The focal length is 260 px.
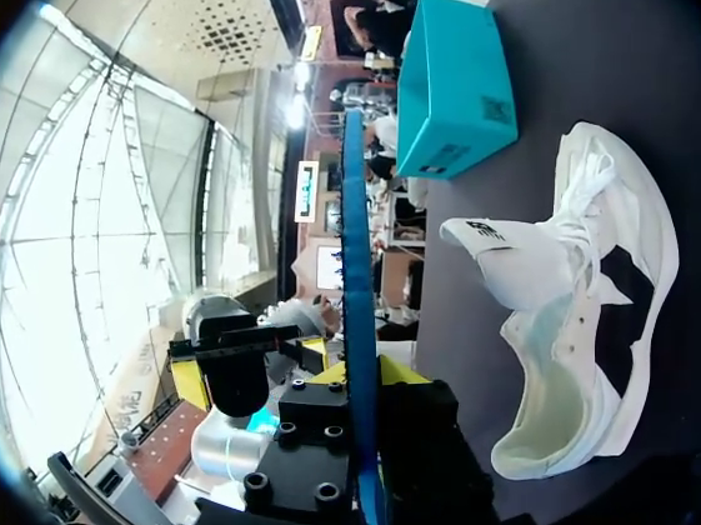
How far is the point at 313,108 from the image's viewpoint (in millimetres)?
5681

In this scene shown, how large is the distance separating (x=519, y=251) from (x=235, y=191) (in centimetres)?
664.1

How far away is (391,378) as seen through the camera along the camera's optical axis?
0.09m

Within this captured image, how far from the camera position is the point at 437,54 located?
0.926 feet

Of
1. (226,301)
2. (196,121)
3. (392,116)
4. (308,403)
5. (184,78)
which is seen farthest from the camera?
(196,121)

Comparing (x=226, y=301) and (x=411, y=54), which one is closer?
(x=226, y=301)

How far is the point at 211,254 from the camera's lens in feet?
18.51

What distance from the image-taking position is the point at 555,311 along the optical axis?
12.4cm

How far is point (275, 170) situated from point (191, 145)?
2.34 metres

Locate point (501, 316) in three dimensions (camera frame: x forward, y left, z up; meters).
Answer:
(0.357, -0.235, -0.086)

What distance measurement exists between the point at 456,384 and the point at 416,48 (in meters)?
0.77

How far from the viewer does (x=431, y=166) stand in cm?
53.3

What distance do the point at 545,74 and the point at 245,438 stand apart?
2.503 ft

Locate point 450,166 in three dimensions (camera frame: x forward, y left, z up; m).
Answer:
(0.506, -0.211, 0.205)

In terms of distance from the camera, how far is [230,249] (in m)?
6.05

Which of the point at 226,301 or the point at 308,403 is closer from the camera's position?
the point at 308,403

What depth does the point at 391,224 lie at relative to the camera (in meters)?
2.61
